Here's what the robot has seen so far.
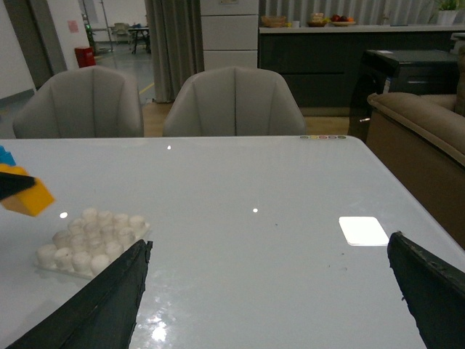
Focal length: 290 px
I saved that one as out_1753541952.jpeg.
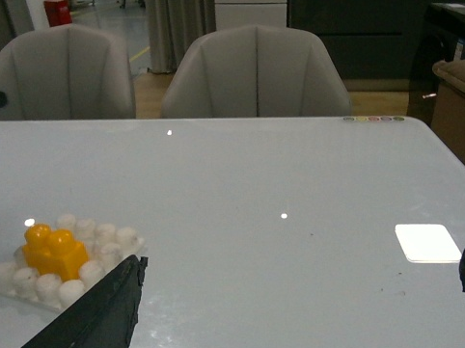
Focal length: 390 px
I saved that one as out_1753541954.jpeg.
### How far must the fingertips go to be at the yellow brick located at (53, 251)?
399mm

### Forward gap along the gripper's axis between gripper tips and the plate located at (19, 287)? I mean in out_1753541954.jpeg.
222mm

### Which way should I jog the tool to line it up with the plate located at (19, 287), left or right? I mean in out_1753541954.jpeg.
left

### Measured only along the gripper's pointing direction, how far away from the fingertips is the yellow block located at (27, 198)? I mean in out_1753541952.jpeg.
193mm

